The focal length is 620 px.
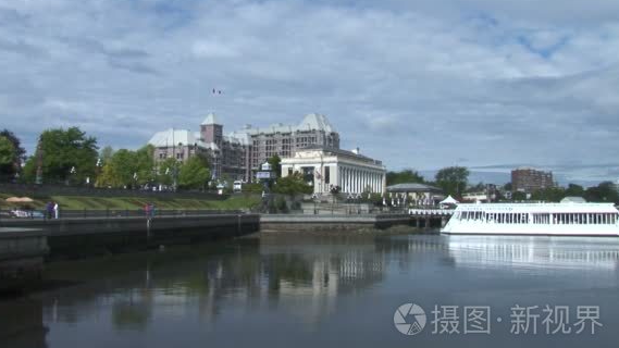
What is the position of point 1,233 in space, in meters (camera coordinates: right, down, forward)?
(-13.98, 2.69, 27.99)

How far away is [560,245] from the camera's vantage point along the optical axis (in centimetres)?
7035

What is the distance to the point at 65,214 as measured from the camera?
4742 centimetres

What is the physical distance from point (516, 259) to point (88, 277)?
1375 inches

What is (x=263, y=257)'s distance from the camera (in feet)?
174

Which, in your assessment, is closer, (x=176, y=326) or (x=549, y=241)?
(x=176, y=326)

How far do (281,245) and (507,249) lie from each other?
23.9m

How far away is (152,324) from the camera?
2435cm

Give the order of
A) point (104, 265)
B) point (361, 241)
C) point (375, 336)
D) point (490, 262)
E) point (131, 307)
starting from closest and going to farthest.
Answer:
point (375, 336)
point (131, 307)
point (104, 265)
point (490, 262)
point (361, 241)

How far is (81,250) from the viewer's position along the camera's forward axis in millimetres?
45239

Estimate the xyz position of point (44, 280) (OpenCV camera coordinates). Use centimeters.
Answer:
(-1441, 576, 3348)

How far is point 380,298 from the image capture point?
31242 mm

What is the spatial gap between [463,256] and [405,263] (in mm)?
9533

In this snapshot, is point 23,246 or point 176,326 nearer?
point 176,326

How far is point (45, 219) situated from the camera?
4156 centimetres

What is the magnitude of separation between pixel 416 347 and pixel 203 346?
7381 millimetres

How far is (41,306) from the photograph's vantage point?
26.7 metres

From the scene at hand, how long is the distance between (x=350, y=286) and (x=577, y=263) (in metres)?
23.0

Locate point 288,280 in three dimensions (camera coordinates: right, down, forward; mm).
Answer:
(-1275, 6543, 38163)

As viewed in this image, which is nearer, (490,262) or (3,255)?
(3,255)

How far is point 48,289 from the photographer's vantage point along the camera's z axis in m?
30.6

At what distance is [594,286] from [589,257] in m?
20.4

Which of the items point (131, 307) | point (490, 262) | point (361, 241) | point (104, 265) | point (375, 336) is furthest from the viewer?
point (361, 241)
